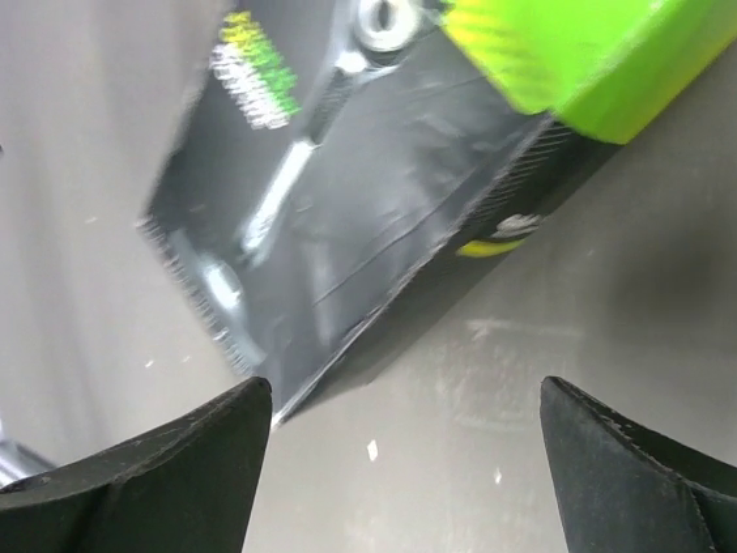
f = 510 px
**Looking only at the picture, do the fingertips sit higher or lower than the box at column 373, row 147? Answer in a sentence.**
The fingertips are lower in the picture.

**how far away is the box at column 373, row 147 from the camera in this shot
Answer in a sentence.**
Its depth is about 12.7 cm.

